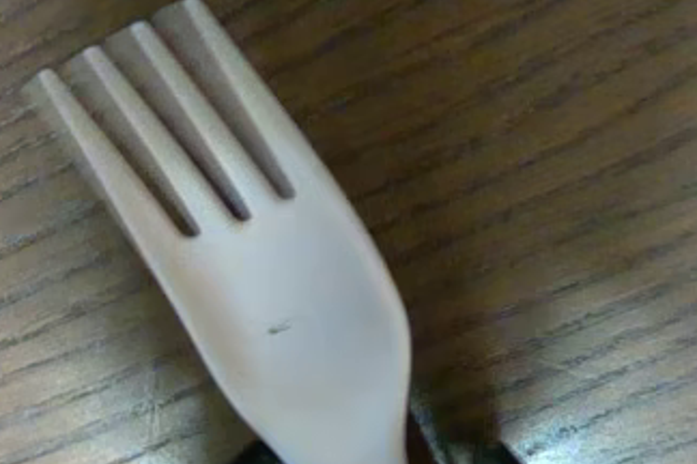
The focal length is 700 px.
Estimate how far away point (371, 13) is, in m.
0.076
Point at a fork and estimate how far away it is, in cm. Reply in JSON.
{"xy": [201, 166], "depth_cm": 8.0}
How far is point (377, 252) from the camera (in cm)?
8.5
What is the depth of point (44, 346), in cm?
9.1
